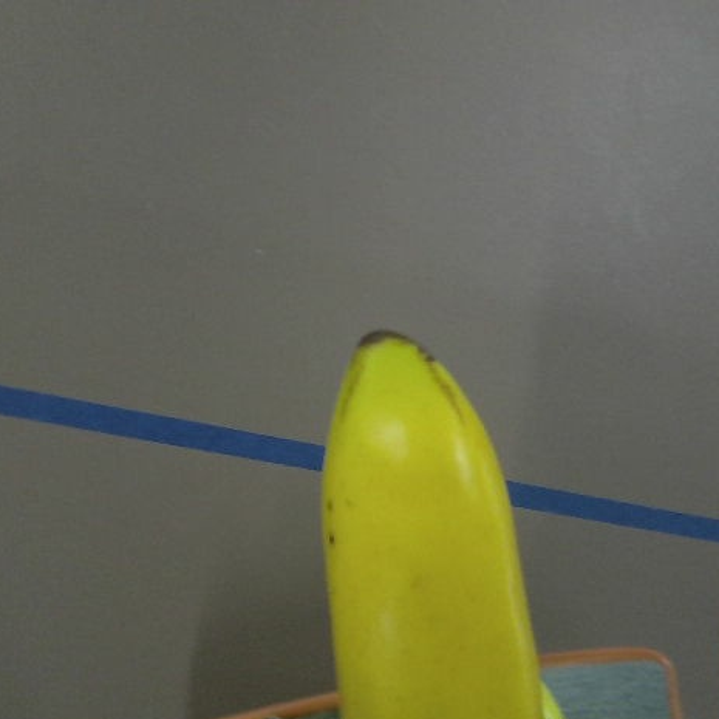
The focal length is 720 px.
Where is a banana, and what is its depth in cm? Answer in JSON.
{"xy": [435, 650], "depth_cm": 11.8}
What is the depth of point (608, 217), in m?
0.317
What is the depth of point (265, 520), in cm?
27.4
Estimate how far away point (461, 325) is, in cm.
29.8
